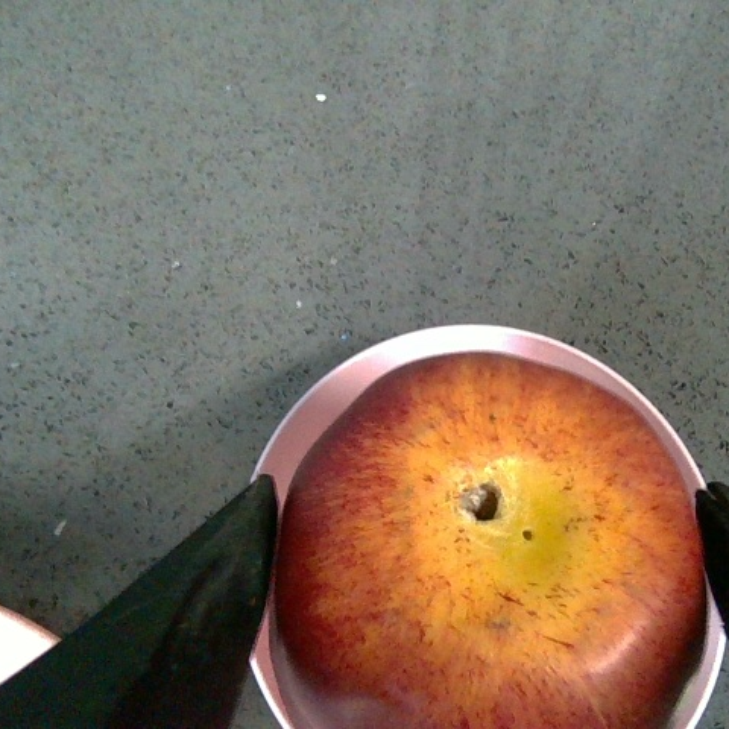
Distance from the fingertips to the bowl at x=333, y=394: 7 centimetres.
